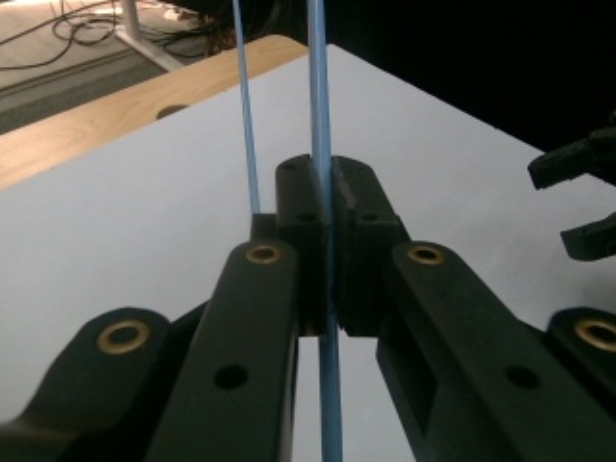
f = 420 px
Q: From the camera, how far is the spot at x=143, y=164? Give it in centimetres. Leave out the unit.
A: 37.0
Q: the spot at x=368, y=372 further than 10 centimeters from cam
A: yes
Q: I'd like to know the distance between the spot at x=81, y=18 and the spot at x=511, y=282. Give it in centimetres. Leave out the unit.
A: 223.2
Q: Farther one, the spot at x=511, y=282 or the spot at x=468, y=199?
A: spot at x=468, y=199
Q: Going by depth from the camera, is the spot at x=81, y=18 the nearer one relative to the spot at x=360, y=303?
A: no
Q: Estimate the distance between the camera and the spot at x=237, y=162. Give it in centimetres. Leave out the unit.
A: 38.8
Q: Checking: how far is the spot at x=237, y=162 from the spot at x=360, y=303? Give it in centimetres. Leave out the unit.
A: 31.8
